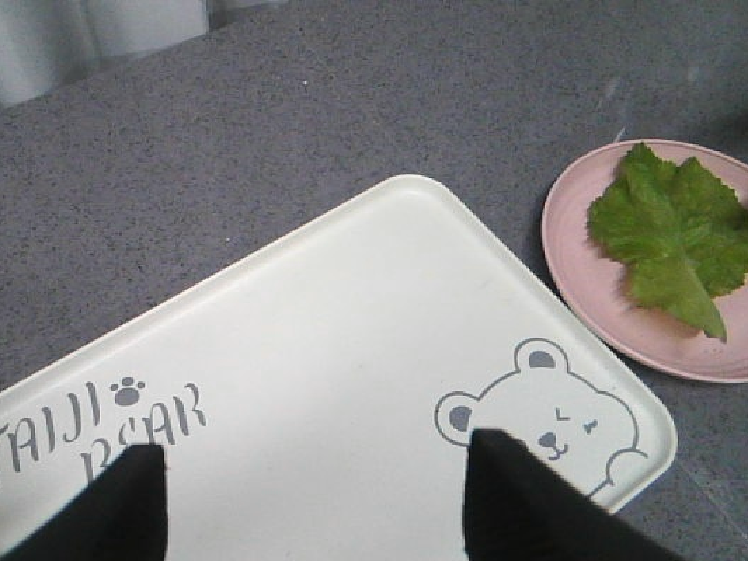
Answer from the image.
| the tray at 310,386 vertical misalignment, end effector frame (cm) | down: 13.5 |
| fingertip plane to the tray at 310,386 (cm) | 28.4 |
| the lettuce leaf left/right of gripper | right |
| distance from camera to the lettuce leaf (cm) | 48.0 |
